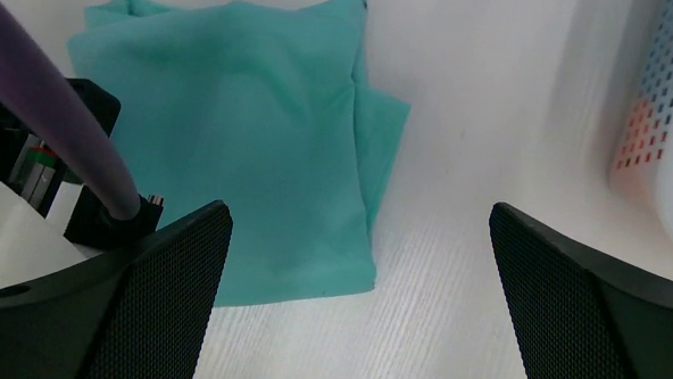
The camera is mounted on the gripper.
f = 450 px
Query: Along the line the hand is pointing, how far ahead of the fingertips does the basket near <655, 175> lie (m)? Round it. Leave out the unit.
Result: 0.06
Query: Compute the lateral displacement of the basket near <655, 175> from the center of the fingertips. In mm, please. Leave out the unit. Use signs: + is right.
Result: +149
